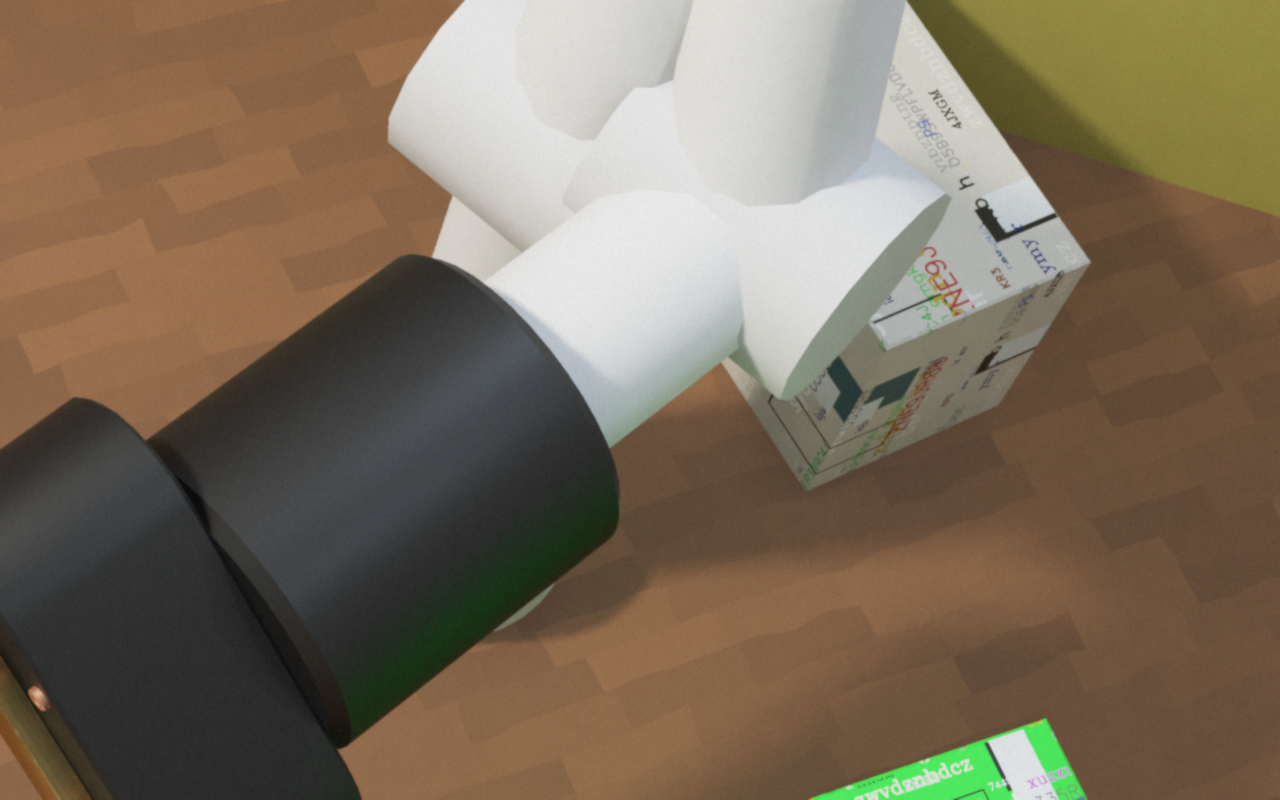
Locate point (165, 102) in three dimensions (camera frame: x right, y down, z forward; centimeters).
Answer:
(-13.4, -8.4, 95.0)

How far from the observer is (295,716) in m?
0.66

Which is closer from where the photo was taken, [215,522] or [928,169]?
[215,522]

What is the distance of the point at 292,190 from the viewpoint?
3.100 feet

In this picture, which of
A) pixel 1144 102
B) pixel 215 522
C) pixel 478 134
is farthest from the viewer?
pixel 1144 102

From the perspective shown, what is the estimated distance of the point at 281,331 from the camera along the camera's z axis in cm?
92.1

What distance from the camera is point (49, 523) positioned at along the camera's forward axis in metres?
0.63

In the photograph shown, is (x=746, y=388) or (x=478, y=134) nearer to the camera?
(x=478, y=134)

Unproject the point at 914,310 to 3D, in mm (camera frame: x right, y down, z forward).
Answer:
(72, -23, 875)

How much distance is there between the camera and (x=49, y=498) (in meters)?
0.63

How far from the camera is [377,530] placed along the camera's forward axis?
648 millimetres

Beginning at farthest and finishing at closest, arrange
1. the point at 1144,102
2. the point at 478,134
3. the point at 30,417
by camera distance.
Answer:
the point at 1144,102, the point at 30,417, the point at 478,134

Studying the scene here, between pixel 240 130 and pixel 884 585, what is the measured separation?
8.75 inches

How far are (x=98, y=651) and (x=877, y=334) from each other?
0.29m

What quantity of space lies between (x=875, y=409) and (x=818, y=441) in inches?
0.82

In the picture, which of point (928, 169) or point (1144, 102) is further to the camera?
point (1144, 102)

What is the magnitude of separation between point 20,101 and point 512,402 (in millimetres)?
326

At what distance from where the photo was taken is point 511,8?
723 millimetres

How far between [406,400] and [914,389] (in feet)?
0.92

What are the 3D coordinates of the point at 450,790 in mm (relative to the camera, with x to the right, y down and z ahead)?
(-49, 101, 865)

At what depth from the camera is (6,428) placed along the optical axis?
2.910 feet

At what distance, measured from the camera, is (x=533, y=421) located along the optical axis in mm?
662

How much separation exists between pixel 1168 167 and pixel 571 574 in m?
0.24
